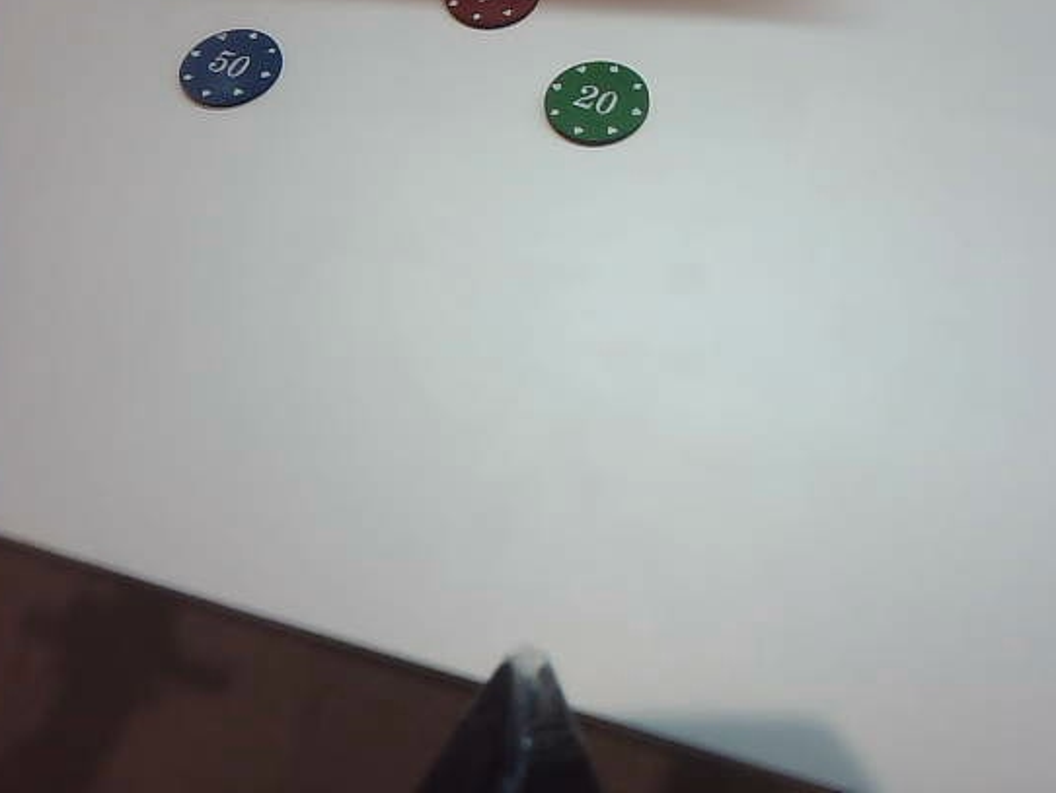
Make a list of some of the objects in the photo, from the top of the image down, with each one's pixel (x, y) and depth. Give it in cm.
1. blue poker chip: [232, 67], 34.2 cm
2. green poker chip: [599, 102], 32.5 cm

